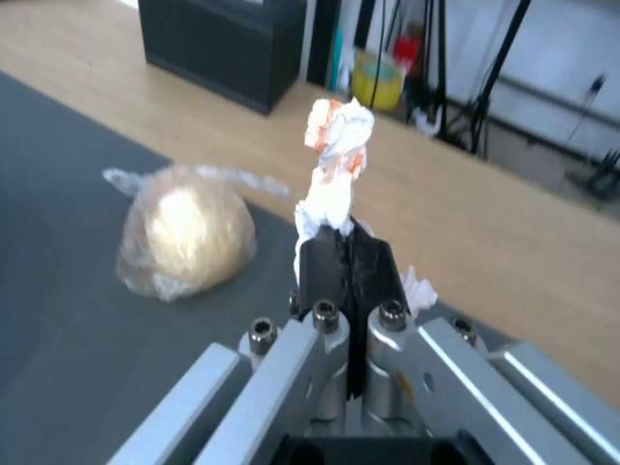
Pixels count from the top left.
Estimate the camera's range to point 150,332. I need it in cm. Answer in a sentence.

Seen from the camera, point 150,332 lies at a depth of 23.7cm.

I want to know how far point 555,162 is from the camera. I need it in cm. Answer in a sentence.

Seen from the camera, point 555,162 lies at a depth of 246.8cm.

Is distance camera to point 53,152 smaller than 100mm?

no

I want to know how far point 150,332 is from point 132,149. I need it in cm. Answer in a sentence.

The vector from point 150,332 to point 132,149 has a length of 18.9cm.

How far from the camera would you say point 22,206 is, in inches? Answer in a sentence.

Point 22,206 lies at roughly 11.0in from the camera.

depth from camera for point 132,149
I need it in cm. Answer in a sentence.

Along the camera's viewing axis, point 132,149 is 35.2cm out.

